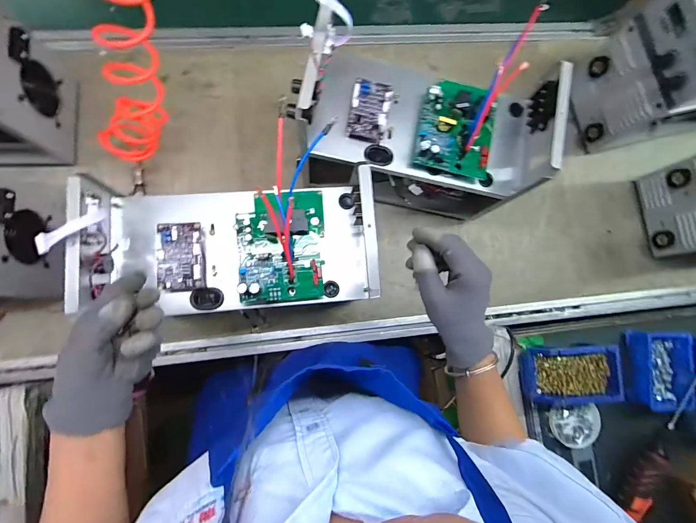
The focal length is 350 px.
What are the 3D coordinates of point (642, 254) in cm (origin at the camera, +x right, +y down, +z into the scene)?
(65.2, -1.5, 78.3)

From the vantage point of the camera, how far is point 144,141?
0.63 metres

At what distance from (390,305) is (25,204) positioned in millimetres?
732

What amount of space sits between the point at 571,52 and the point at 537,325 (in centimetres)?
58.2

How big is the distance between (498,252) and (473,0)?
22.96 inches

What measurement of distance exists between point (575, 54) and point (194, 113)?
2.657ft

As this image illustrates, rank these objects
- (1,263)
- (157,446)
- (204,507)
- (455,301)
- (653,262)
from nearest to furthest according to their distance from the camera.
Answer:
(204,507), (455,301), (1,263), (653,262), (157,446)

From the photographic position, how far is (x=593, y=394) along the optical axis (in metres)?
0.66

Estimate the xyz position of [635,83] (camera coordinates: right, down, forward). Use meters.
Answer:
(0.531, -0.329, 0.654)

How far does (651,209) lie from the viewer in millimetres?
752

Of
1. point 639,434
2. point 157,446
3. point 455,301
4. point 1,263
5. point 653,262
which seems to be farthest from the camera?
point 157,446

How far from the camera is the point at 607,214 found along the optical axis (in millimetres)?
799

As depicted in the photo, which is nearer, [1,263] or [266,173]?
[1,263]

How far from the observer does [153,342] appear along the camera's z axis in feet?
1.15

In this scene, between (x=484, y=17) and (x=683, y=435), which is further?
(x=484, y=17)

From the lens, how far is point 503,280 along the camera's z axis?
74.5 cm

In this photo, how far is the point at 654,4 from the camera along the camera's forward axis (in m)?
0.61

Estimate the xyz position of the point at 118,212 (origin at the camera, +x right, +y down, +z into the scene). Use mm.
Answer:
(-339, -72, 523)

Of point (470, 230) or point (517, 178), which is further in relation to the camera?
point (470, 230)

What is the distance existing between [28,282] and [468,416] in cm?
68.2

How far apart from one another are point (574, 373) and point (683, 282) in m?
0.37

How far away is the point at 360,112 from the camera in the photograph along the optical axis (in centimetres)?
55.3

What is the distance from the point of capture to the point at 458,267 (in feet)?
1.18
